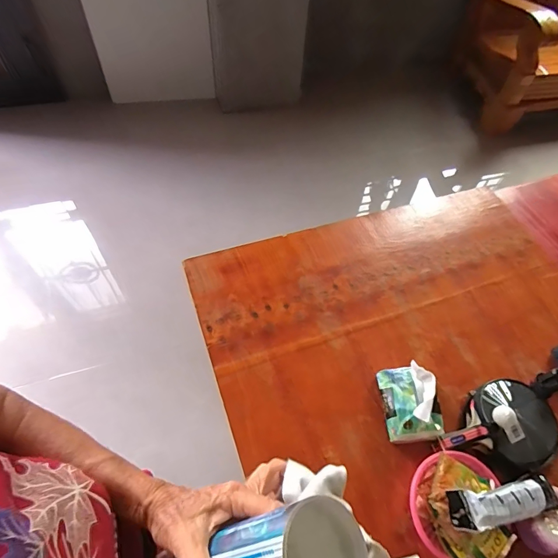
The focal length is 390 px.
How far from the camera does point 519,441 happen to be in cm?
71.6

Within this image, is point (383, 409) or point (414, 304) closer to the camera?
point (383, 409)

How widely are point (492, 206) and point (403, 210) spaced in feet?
0.869

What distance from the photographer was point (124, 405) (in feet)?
4.091

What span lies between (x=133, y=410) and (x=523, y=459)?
1.048 meters

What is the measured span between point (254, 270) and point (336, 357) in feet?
0.920

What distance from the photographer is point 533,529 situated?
2.107 feet

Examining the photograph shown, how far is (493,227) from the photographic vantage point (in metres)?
1.071

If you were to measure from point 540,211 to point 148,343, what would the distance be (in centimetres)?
132.3

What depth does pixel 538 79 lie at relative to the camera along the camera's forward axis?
1.971 metres

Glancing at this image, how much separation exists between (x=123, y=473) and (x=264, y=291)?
588 millimetres

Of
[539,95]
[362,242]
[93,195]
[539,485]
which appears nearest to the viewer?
[539,485]

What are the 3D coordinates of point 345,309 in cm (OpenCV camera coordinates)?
(15.4, 7.0, 90.2)

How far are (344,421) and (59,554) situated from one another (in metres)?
0.577

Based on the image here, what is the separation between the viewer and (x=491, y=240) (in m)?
1.042

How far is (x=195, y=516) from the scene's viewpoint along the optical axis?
1.029ft

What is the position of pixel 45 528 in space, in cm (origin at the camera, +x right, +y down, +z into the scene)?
(-14.7, 15.8, 25.5)

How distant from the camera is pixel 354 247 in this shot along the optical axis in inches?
39.50

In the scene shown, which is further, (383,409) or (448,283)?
(448,283)

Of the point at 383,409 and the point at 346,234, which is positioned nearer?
the point at 383,409

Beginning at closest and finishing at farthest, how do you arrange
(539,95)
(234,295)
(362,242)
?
(234,295)
(362,242)
(539,95)

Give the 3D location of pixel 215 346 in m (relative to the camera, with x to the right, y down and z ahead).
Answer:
(-0.133, 0.142, 0.835)

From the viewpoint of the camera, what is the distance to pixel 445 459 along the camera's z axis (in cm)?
67.6
